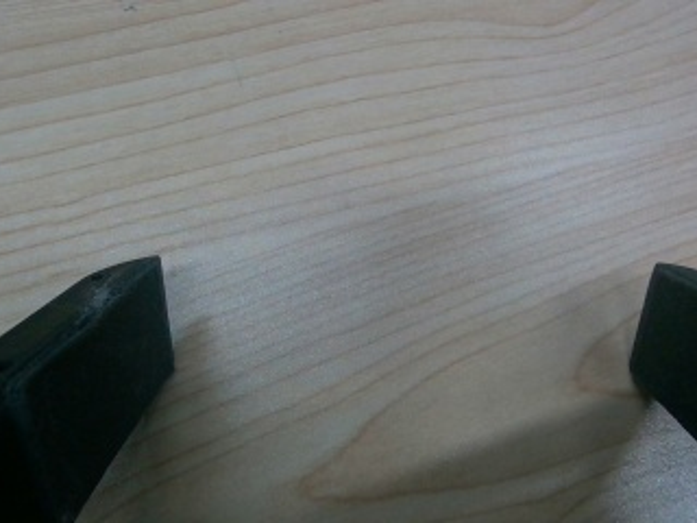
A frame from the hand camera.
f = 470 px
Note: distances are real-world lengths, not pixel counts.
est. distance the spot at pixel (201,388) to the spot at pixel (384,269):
4.7 cm
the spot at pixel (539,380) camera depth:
9.7 cm
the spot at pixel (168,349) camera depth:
9.7 cm
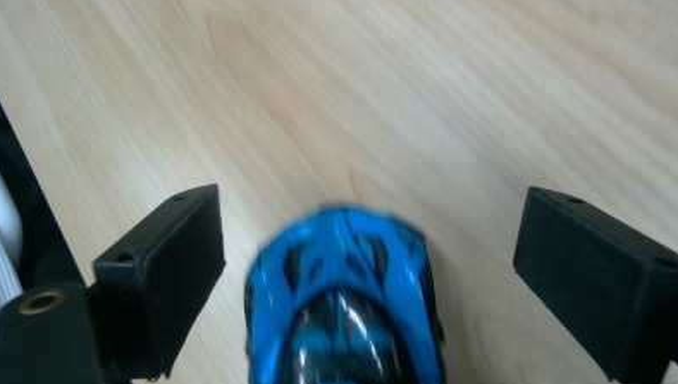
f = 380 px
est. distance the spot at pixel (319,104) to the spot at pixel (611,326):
14.1 cm
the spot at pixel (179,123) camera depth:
18.8 cm
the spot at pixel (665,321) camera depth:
6.5 cm
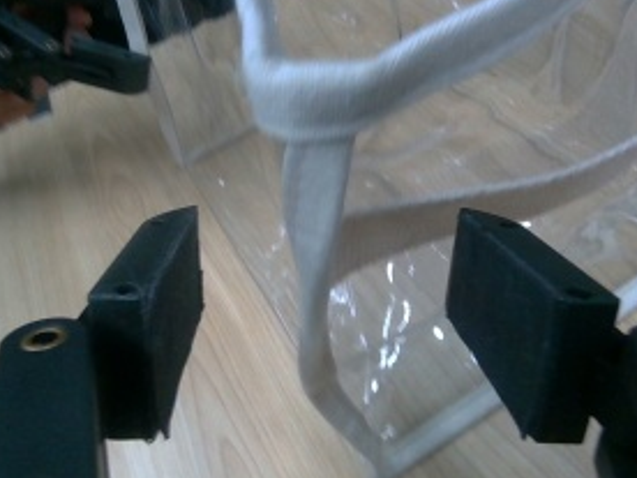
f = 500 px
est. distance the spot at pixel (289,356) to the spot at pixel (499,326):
18.5 cm
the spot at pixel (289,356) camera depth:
26.2 cm
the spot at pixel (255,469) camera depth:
23.1 cm
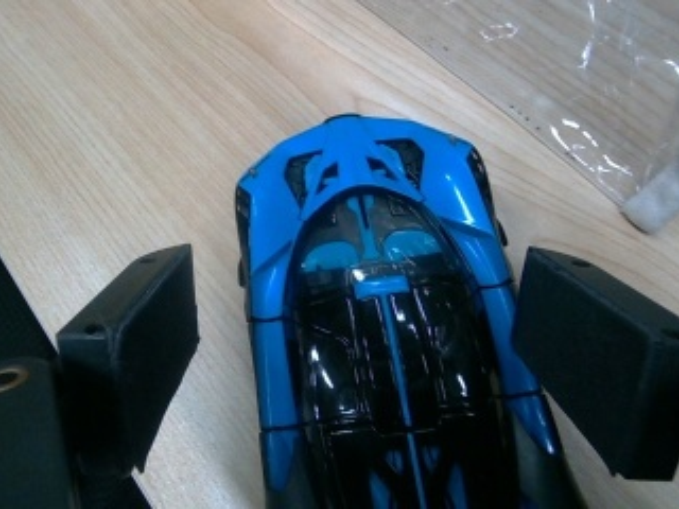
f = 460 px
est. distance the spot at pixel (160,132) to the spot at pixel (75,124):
3.5 cm
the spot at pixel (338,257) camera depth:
10.7 cm
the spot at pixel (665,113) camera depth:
15.3 cm
